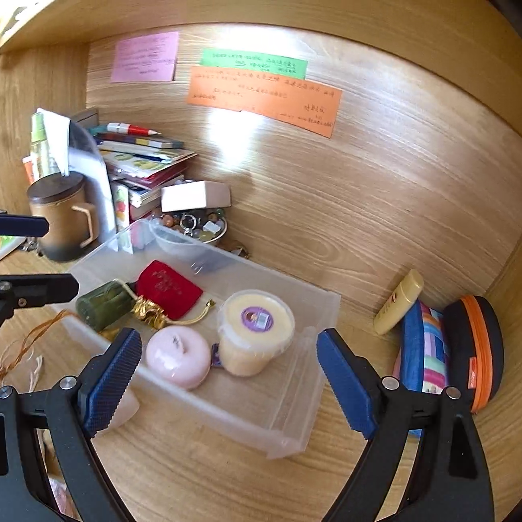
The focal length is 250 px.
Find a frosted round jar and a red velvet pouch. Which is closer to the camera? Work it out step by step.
Frosted round jar: pixel (255, 321), depth ≈ 21.1 cm
Red velvet pouch: pixel (161, 285), depth ≈ 28.6 cm
Comparison: 21.1 < 28.6
Closer: frosted round jar
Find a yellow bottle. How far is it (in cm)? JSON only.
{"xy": [404, 296], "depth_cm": 26.0}
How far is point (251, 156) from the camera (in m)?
0.316
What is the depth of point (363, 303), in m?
0.347
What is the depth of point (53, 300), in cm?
11.9
